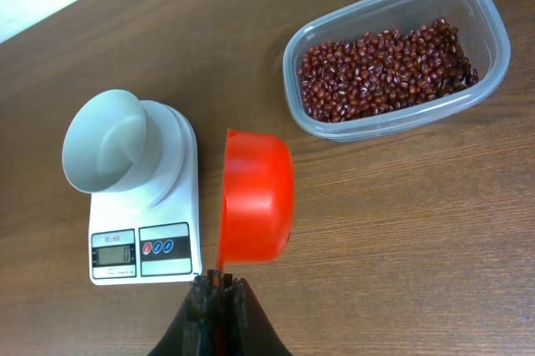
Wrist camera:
### width of the scale at pixel (144, 228)?
roughly 5.1 in

### How long is the scale at pixel (144, 228) physically?
roughly 8.5 in

### Compute the depth of the orange scoop at pixel (257, 204) in camera coordinates.
roughly 3.7 in

